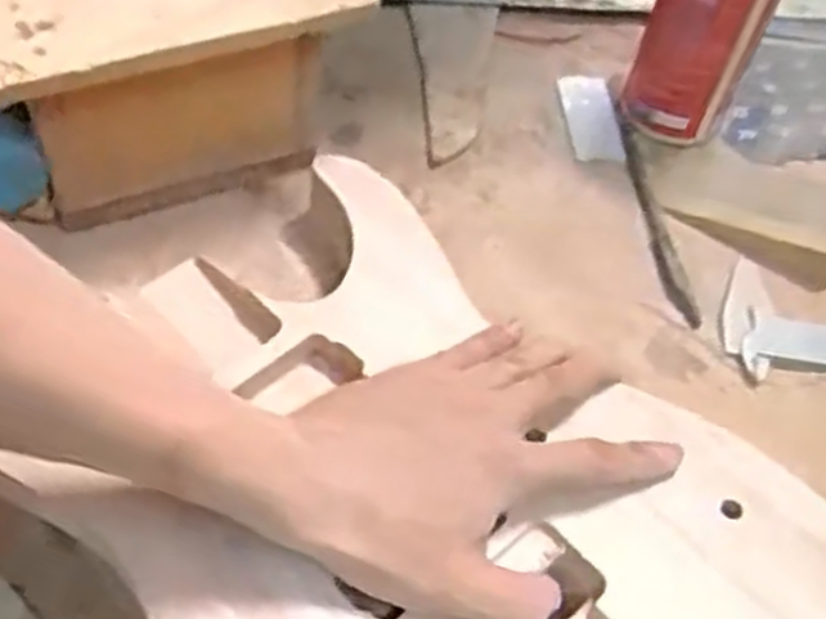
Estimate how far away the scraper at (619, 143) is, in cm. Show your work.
Opposite edges: (578, 75), (693, 328)
Real size ≈ 16.9 cm
Apparent size = √((693 − 578)² + (328 − 75)²) = 278 px
Focal length ≈ 1030 px
Distance = focal length × real size ÷ apparent size = 1030 × 16.9 ÷ 278 = 62.6 cm
